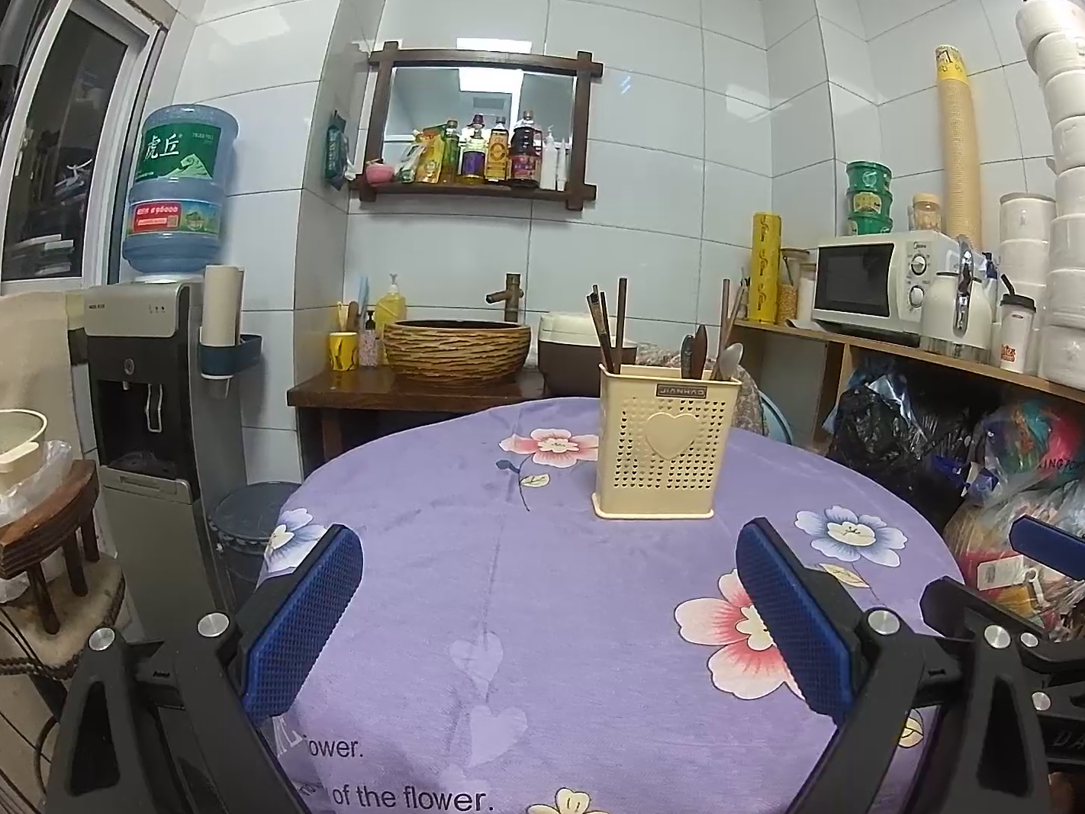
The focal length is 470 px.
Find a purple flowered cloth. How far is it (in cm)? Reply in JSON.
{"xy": [562, 683], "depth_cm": 25.0}
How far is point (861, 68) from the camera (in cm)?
108.1
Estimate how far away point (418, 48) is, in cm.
123.8
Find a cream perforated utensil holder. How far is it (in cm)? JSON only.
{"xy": [664, 429], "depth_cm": 45.9}
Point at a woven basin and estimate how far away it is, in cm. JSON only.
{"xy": [423, 350], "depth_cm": 104.4}
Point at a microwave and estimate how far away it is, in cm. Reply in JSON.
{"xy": [872, 281], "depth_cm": 94.6}
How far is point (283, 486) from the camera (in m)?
1.02
